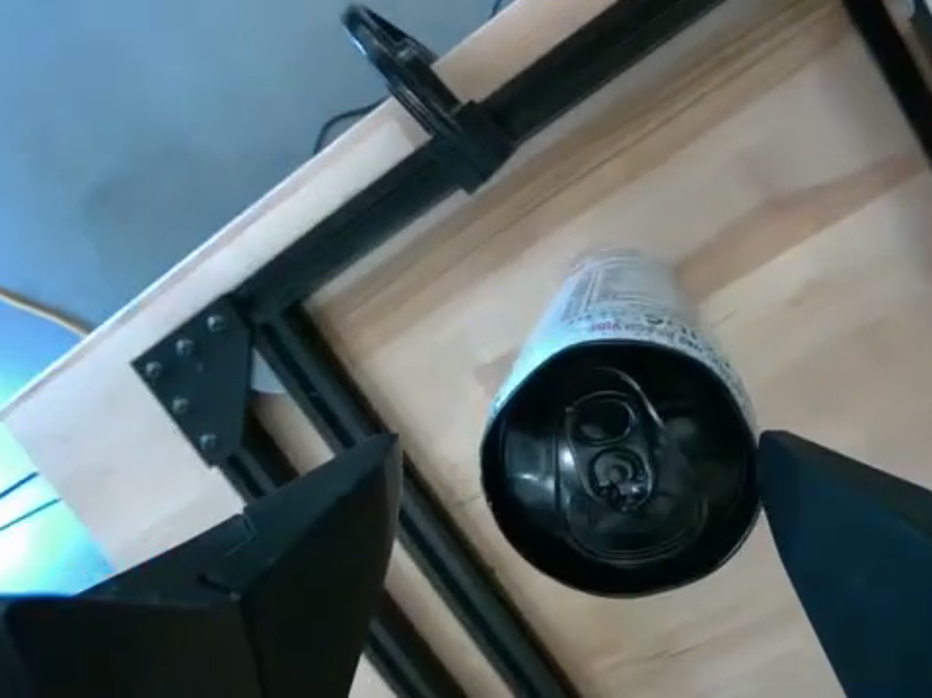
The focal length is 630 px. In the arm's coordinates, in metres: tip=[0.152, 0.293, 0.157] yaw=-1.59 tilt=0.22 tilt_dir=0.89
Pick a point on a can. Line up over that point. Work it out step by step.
Can: at (621, 432)
Going straight down, the gripper lands at: (591, 441)
Error right in the picture ≈ 0.006 m
Error up in the picture ≈ 0.002 m
Picture right, in the arm's axes = (cos(yaw), sin(yaw)) = (cos(-1.59), sin(-1.59)) = (-0.019, -1.000)
Picture up, in the arm's axes = (-sin(yaw), cos(yaw)) = (1.000, -0.019)
Move = error right * picture right + error up * picture up = 0.006 * (-0.019, -1.000) + 0.002 * (1.000, -0.019) = (0.002, -0.006) m
Goal = tip + move = (0.152, 0.293) + (0.002, -0.006) = (0.154, 0.287) m
Length of the move = sqrt(0.002^2 + (-0.006)^2) = 0.006 m
Already lined up (within 0.02 m)? 0.006 < 0.02, so yes
